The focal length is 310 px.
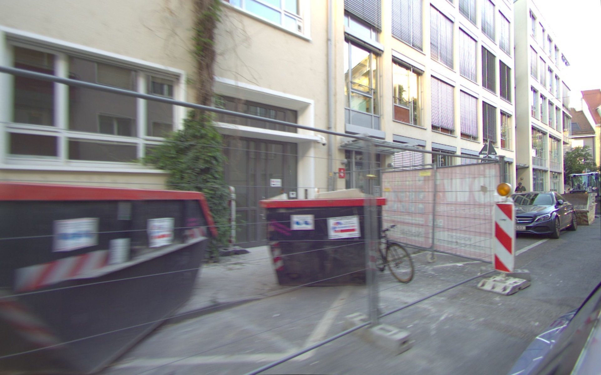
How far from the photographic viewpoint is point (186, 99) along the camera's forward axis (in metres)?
1.98

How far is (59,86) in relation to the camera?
5.49 m

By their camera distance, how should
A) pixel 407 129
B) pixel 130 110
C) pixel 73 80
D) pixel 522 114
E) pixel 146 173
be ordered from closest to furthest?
1. pixel 73 80
2. pixel 146 173
3. pixel 130 110
4. pixel 407 129
5. pixel 522 114

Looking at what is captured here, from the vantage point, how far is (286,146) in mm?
9096

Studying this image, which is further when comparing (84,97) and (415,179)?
(84,97)

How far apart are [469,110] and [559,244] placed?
10407 millimetres

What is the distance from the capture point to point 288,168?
29.8 feet

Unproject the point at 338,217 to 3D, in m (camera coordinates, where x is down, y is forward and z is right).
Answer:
(0.48, 4.50, 0.60)

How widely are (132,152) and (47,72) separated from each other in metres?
9.56

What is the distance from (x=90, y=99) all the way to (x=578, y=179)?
26393 millimetres

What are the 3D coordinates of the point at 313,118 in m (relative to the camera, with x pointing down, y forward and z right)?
(-1.86, 9.14, 0.51)

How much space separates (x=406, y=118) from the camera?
12.7m

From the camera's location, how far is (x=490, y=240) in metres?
9.10

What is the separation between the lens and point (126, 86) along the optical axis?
1760 mm

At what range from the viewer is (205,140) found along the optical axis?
21.0 feet

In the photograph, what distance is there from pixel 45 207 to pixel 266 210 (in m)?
2.82

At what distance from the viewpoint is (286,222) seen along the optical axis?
4.52 meters

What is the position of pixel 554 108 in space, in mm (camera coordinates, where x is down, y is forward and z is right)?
(-7182, 30582, 25407)

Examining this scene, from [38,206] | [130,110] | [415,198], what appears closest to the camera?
[38,206]

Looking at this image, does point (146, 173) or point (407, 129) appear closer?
point (146, 173)

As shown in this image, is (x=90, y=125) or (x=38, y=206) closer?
(x=38, y=206)

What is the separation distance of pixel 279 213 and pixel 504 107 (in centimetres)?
2161

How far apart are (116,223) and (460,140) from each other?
54.1 ft
